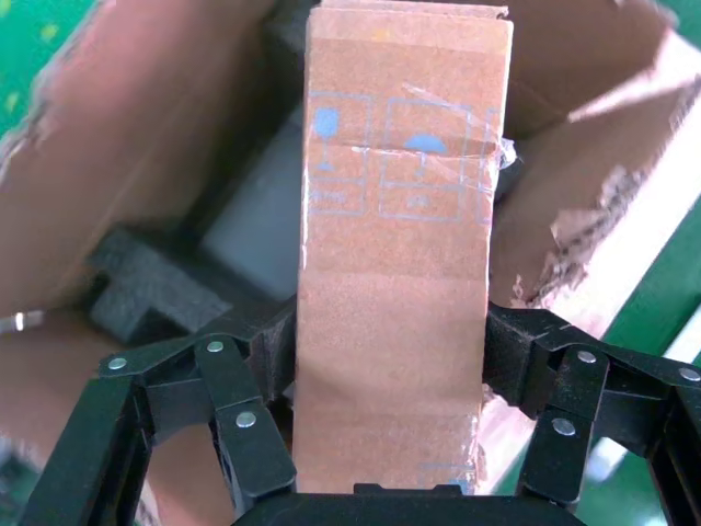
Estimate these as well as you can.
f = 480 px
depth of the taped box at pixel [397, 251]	0.13 m.
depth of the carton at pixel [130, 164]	0.37 m.
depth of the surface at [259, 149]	0.51 m.
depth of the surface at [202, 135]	0.44 m.
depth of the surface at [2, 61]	0.46 m.
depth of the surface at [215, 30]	0.36 m.
